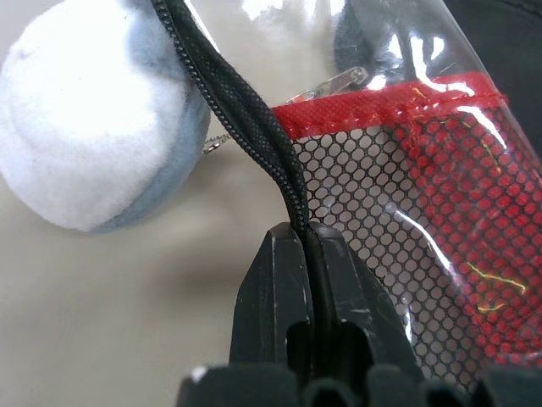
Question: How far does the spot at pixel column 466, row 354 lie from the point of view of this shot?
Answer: Depth: 10.2 centimetres.

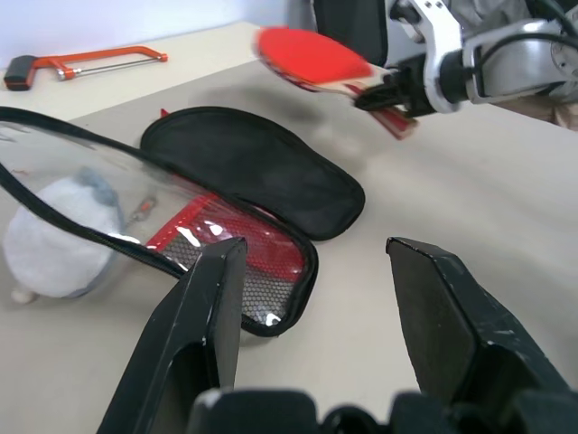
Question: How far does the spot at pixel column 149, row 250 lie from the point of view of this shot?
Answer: Depth: 21.9 centimetres.

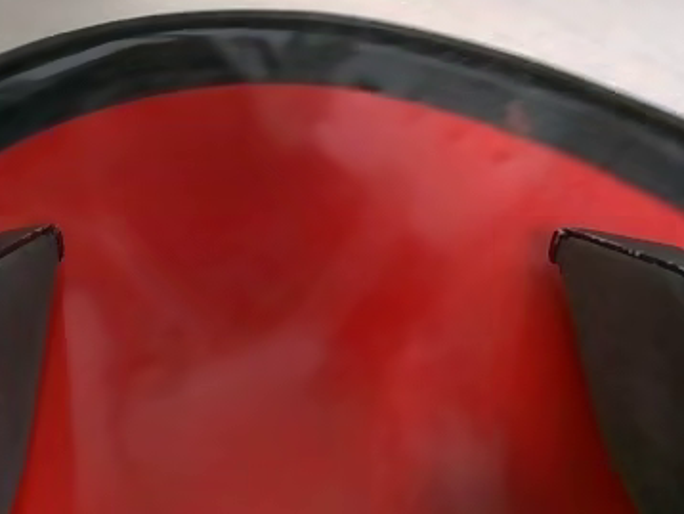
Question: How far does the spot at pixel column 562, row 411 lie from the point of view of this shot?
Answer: Depth: 10.1 centimetres.

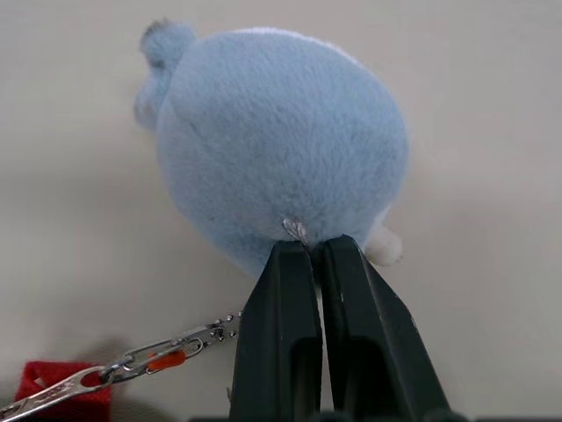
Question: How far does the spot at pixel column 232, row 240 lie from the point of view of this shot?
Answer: Depth: 9.3 centimetres.

